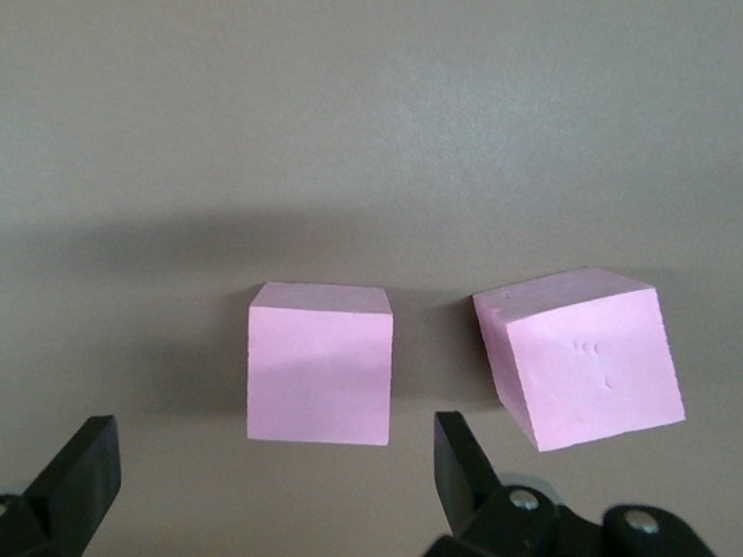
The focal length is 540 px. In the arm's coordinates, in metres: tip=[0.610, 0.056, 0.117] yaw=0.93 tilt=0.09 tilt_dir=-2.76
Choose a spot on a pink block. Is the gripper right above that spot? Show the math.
Pink block: at (320, 338)
Going straight down, the gripper lands at: (298, 355)
Error right in the image ≈ 0.009 m
Error up in the image ≈ 0.008 m
Image right, in the arm's axes = (cos(yaw), sin(yaw)) = (cos(0.93), sin(0.93)) = (0.598, 0.802)
Image up, in the arm's axes = (-sin(yaw), cos(yaw)) = (-0.802, 0.598)
Move = error right * image right + error up * image up = 0.009 * (0.598, 0.802) + 0.008 * (-0.802, 0.598) = (-0.001, 0.012) m
Goal = tip + move = (0.610, 0.056) + (-0.001, 0.012) = (0.609, 0.068) m
Distance to move = sqrt((-0.001)^2 + 0.012^2) = 0.012 m
Lined up (within 0.02 m)? 0.012 < 0.02, so yes
